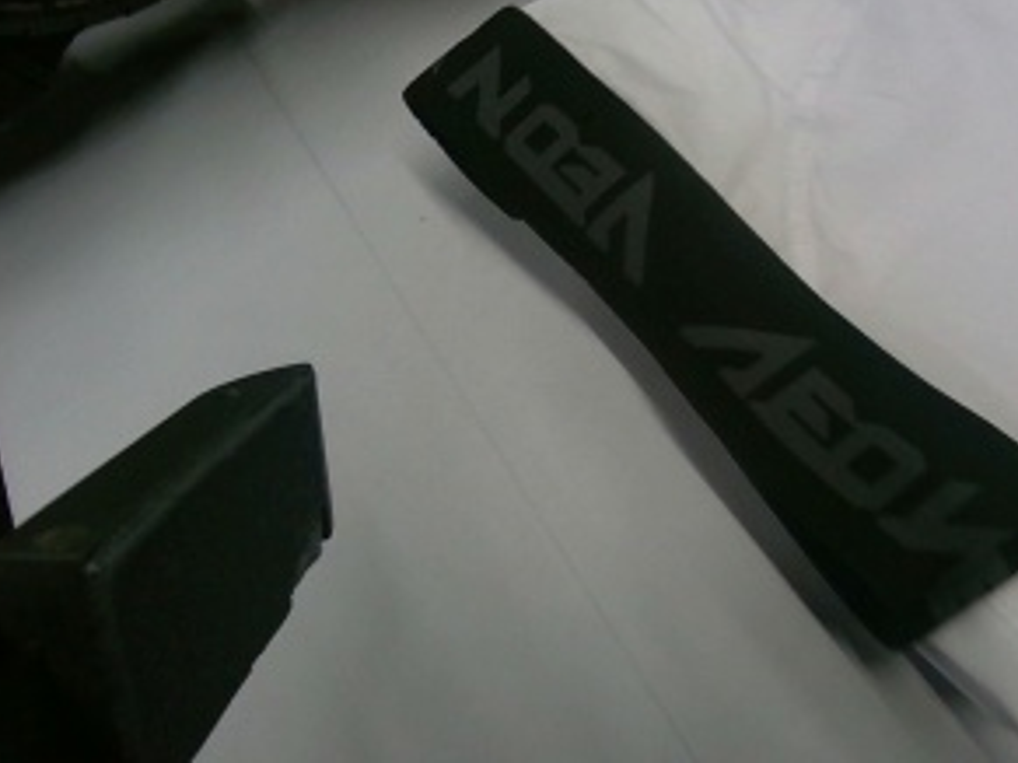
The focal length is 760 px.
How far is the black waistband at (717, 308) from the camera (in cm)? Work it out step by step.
Real span ≈ 16.2 cm
Edge pixels: (455, 46), (994, 585)
Apparent span = √((994 - 455)² + (585 - 46)²) = 762 px
Depth = focal length · real span / apparent span = 760 · 16.2 / 762 = 16.2 cm
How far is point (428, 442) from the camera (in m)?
0.174
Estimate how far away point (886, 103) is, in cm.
18.3
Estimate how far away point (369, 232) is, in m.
0.203
